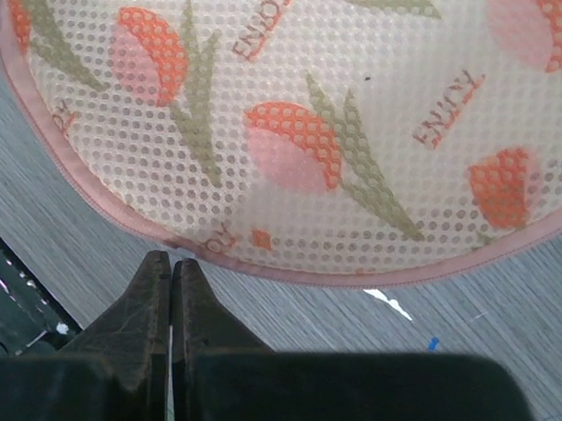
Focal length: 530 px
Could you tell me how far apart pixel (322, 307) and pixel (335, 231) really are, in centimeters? It comes to 11.5 centimeters.
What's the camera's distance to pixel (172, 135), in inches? Roughly 5.6 inches.
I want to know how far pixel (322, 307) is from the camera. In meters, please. It's about 0.249 meters away.
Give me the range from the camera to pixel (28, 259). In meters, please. It's about 0.278 meters away.
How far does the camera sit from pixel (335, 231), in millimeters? Depth: 141 millimeters.
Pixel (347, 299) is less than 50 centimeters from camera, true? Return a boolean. true
